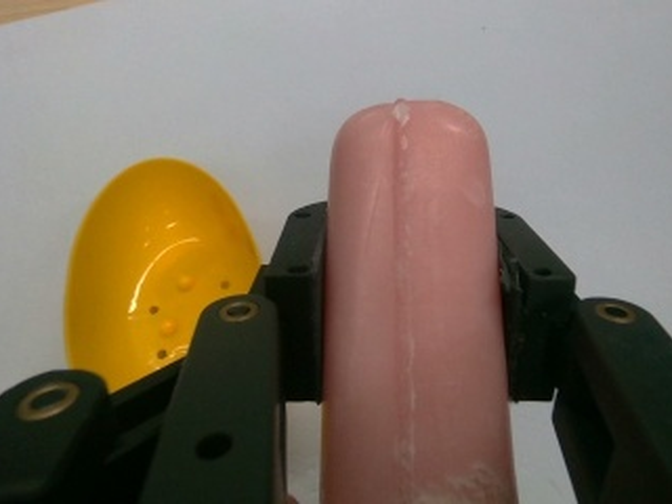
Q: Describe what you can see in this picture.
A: A dark gripper holds a smooth pink, rounded cylindrical object with a seam along it, next to a yellow oval, hollow item with small holes on a white surface.
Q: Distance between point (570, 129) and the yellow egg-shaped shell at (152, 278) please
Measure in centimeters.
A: roughly 25.9 cm
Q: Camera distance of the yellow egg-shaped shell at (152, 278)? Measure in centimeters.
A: roughly 20.7 cm
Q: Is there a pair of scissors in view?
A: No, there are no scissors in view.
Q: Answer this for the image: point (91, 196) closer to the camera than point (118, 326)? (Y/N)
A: N
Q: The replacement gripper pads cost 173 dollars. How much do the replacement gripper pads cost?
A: 173 dollars
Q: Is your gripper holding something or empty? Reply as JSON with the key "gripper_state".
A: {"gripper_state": "holding something"}
